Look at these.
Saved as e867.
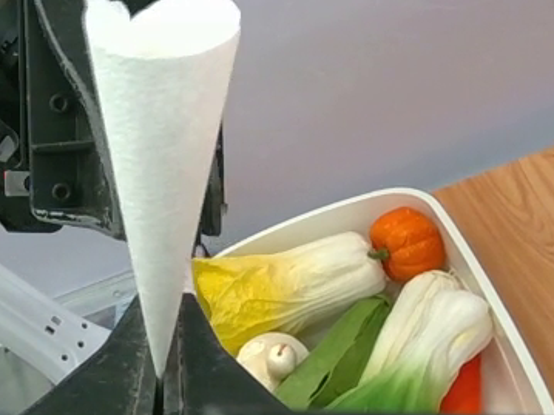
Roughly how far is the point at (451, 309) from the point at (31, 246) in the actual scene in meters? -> 0.557m
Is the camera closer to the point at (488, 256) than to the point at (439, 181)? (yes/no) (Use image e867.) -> yes
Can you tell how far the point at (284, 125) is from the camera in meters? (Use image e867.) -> 0.808m
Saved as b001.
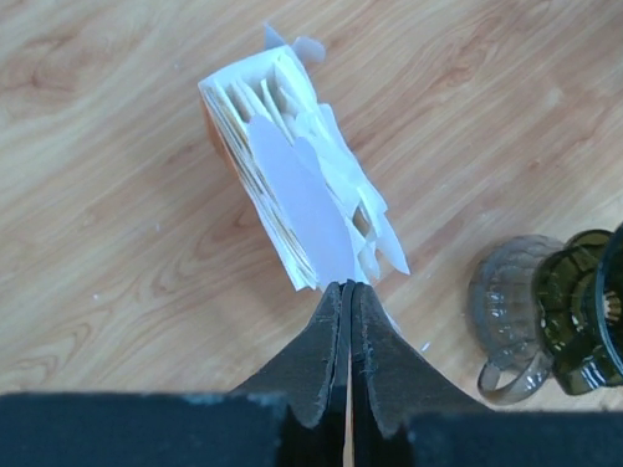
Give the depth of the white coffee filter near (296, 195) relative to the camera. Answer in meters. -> 0.270m
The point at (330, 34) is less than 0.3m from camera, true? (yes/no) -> no
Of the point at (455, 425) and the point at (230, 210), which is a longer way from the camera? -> the point at (230, 210)
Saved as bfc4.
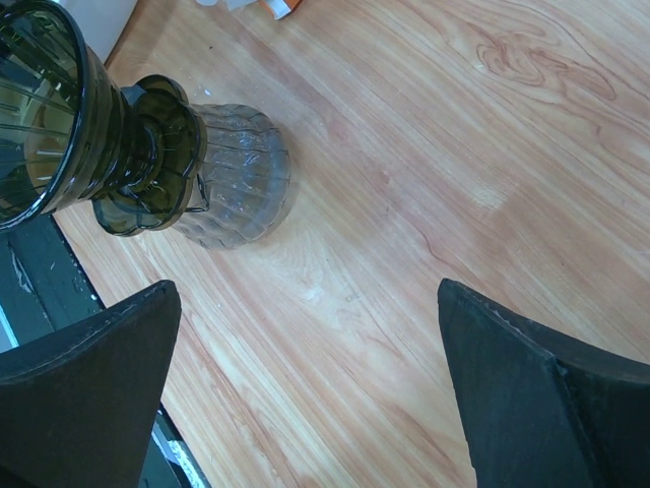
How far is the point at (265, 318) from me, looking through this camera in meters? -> 0.324m
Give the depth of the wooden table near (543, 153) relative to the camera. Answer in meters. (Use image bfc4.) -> 0.253m
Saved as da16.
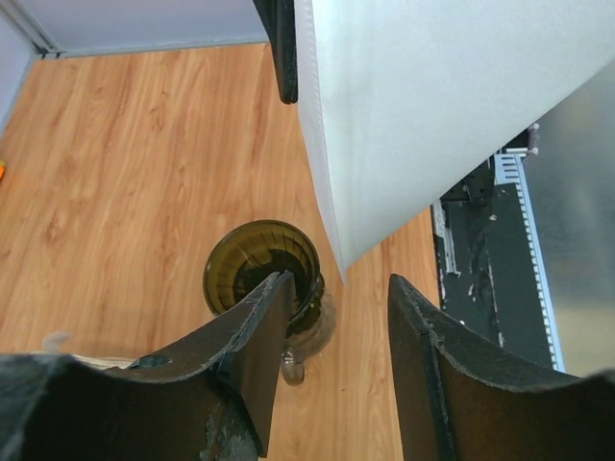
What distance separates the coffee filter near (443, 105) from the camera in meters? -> 0.095m
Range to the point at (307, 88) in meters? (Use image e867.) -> 0.784m
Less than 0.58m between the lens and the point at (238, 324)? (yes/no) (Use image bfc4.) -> yes
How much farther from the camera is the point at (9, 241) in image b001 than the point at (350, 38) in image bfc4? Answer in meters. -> 0.082m
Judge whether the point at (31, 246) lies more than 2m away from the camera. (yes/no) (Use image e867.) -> no
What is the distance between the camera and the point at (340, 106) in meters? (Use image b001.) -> 0.429m
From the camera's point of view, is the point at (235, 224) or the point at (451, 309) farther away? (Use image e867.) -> the point at (235, 224)
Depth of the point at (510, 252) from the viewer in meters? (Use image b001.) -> 0.382m
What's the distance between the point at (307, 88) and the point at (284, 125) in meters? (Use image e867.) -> 0.053m
